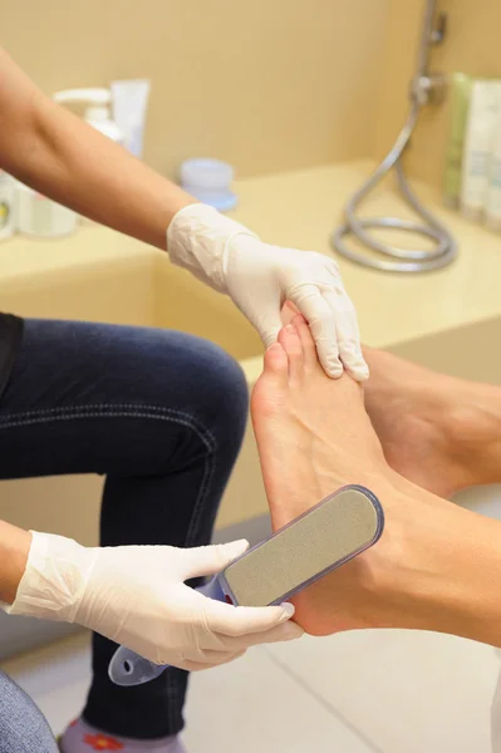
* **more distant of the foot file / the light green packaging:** The light green packaging.
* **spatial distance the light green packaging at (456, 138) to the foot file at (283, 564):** 0.97 m.
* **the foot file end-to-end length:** 0.27 m.
